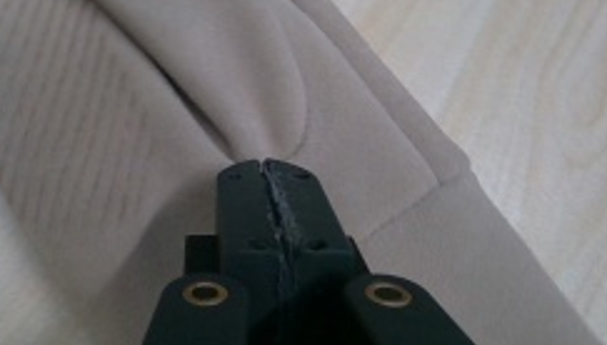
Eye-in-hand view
Less than 10 cm between the lens and point [58, 246]? Yes or no?
Yes
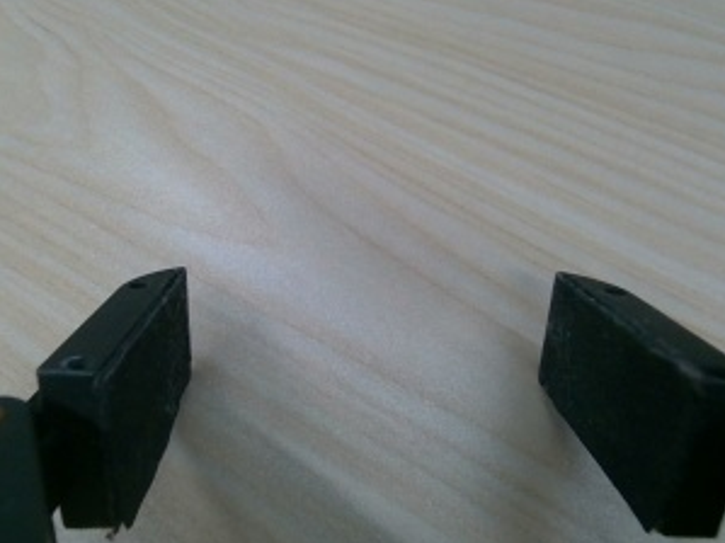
Less than 5.8 cm between the lens and point [20, 367]? Yes or no?
No
